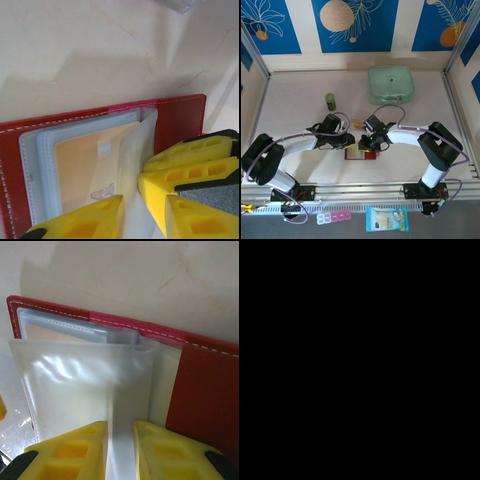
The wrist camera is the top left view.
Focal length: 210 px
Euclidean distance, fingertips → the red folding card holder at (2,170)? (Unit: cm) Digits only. 6
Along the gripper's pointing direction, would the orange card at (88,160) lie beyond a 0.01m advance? yes
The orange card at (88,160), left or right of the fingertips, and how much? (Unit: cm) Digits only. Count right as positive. -3
